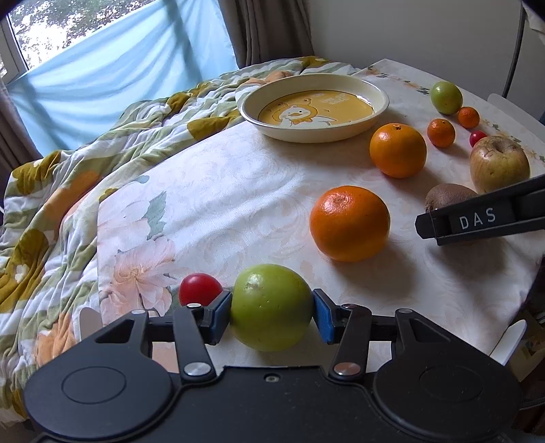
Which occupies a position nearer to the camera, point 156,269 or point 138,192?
point 156,269

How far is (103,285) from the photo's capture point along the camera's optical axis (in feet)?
0.678

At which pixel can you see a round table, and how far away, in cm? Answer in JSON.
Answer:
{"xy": [238, 191], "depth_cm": 25.2}

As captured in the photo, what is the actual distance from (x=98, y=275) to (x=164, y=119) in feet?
3.018

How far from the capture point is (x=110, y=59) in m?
0.906

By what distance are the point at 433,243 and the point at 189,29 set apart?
62.13 inches

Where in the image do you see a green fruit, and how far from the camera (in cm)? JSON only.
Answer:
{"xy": [271, 306], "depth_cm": 12.0}

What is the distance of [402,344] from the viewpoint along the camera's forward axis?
71mm

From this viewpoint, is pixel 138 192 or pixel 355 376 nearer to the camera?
pixel 355 376

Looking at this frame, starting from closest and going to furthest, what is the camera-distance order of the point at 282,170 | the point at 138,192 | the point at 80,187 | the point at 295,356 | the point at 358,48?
the point at 295,356 < the point at 282,170 < the point at 138,192 < the point at 80,187 < the point at 358,48

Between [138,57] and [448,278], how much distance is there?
158.0cm

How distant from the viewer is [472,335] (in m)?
0.125

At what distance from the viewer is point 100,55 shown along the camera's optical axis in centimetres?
85.3

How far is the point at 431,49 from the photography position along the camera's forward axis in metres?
0.616

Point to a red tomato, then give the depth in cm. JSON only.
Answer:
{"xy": [199, 289], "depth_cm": 16.4}

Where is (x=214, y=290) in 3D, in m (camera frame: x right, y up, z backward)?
(-0.039, -0.036, -0.168)

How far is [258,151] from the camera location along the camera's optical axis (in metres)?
0.290

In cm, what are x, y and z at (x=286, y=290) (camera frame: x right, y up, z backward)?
(0.7, -2.6, -12.4)

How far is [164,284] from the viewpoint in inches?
7.92

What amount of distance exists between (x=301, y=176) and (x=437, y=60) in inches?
36.79
